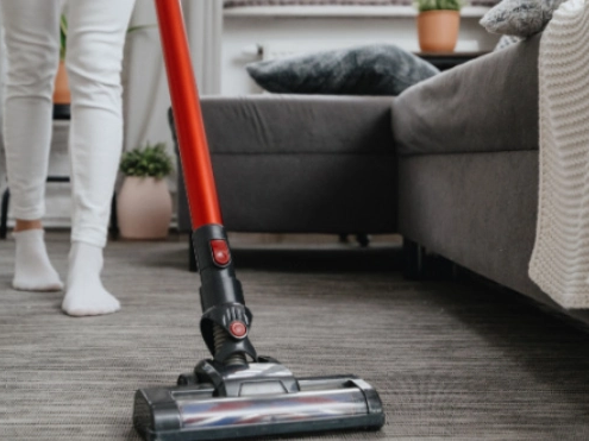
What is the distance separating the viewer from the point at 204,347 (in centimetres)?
107

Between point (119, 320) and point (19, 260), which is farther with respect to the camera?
point (19, 260)

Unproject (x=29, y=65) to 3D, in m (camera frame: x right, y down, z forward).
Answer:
(-0.45, -0.26, 1.40)

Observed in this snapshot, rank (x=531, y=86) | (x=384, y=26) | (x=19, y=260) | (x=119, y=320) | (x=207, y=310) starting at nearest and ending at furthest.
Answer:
(x=207, y=310)
(x=531, y=86)
(x=119, y=320)
(x=19, y=260)
(x=384, y=26)

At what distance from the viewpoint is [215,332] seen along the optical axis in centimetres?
71

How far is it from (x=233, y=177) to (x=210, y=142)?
0.32 ft

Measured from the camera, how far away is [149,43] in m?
3.13

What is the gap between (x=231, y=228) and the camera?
1918mm

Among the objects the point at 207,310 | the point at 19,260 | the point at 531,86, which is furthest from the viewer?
the point at 19,260

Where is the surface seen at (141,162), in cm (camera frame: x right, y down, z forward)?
(-53, -20, 283)

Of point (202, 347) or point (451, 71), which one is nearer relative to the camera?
point (202, 347)

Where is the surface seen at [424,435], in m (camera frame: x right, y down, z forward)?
(0.11, 0.19, 0.71)

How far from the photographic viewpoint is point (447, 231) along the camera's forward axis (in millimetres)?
1380

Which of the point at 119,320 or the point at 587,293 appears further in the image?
the point at 119,320

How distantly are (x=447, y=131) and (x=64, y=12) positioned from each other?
2.24 meters

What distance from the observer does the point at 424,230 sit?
1569 mm

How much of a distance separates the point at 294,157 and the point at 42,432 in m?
1.23

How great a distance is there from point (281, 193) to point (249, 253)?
438 mm

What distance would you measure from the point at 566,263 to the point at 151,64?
2.58 m

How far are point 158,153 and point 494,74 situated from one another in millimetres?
1941

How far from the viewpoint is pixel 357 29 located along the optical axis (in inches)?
126

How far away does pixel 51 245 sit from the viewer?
2505 mm

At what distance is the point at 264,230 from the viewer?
1914 mm
